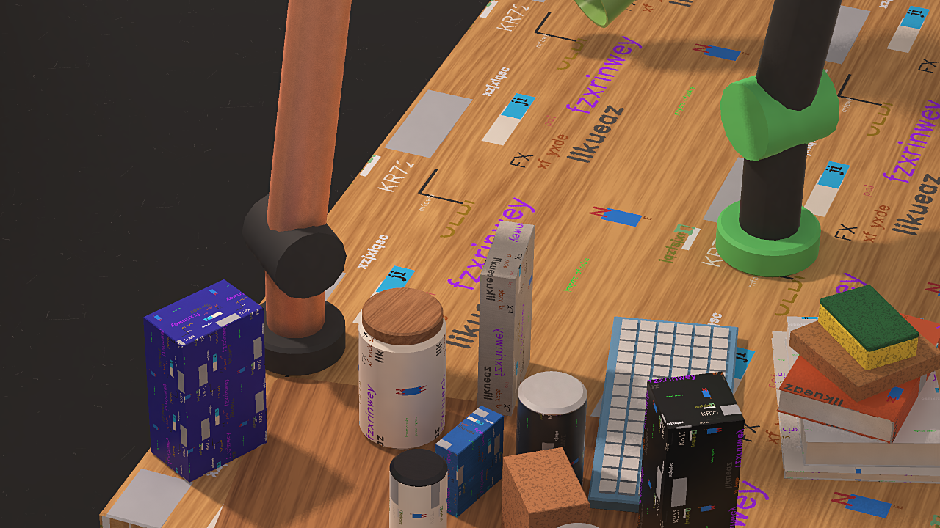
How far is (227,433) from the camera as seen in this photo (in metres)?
2.85

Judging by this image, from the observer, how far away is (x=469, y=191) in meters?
3.28

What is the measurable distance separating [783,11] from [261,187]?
2.07 metres

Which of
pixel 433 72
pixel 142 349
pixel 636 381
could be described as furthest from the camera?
pixel 433 72

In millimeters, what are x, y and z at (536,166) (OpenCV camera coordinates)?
(75, -110, 3321)

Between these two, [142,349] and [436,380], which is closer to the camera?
[436,380]

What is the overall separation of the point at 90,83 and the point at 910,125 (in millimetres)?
2144

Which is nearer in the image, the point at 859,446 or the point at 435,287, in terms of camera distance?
the point at 859,446

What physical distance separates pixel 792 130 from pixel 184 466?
2.394 feet

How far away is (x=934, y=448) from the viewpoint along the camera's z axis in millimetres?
2865

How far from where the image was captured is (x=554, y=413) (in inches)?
108.55

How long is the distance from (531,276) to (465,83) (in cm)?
57.0

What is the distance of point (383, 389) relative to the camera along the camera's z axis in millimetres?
2852

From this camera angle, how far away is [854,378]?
2.86m

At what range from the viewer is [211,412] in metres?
2.83

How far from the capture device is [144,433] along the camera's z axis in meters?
4.38

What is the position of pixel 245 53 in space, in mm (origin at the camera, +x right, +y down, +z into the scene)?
(-404, -379, 5277)
